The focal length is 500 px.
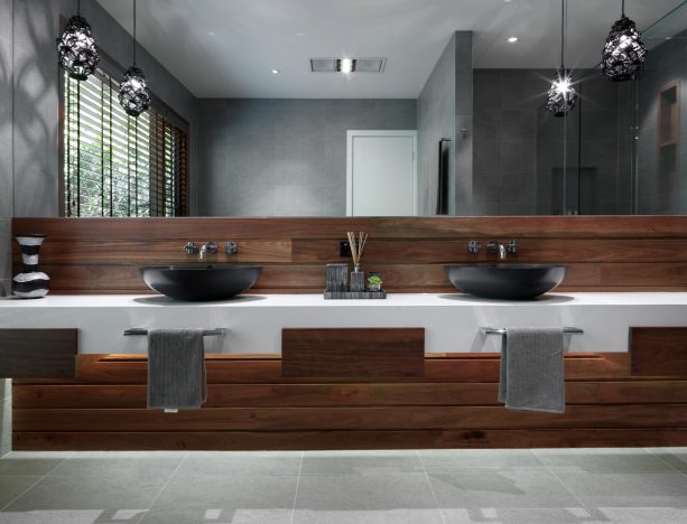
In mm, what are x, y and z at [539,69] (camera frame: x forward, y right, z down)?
(2547, 992, -972)

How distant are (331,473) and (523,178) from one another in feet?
5.90

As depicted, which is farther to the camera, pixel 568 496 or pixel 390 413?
pixel 390 413

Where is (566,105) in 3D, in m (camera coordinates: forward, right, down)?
(2.59, 1.15, -0.80)

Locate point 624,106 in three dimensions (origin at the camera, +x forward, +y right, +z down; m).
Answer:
(2.61, 1.46, -0.80)

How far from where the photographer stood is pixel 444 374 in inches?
109

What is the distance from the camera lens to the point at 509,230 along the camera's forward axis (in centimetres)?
265

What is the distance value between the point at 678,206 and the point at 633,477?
142cm

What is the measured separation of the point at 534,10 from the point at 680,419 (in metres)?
2.35

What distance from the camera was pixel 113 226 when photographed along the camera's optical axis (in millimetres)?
2637

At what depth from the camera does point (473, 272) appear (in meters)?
2.26

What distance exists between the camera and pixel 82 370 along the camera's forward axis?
265 centimetres

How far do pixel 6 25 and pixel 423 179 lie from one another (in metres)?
2.18

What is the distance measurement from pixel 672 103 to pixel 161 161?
8.74 ft

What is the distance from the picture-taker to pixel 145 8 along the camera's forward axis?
248 centimetres

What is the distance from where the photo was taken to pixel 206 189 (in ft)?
8.49

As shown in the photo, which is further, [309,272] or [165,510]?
[309,272]

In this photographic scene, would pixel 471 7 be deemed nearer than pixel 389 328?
No

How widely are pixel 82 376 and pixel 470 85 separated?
2.57 meters

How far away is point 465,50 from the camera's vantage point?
2.51m

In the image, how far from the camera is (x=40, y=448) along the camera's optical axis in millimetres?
2768
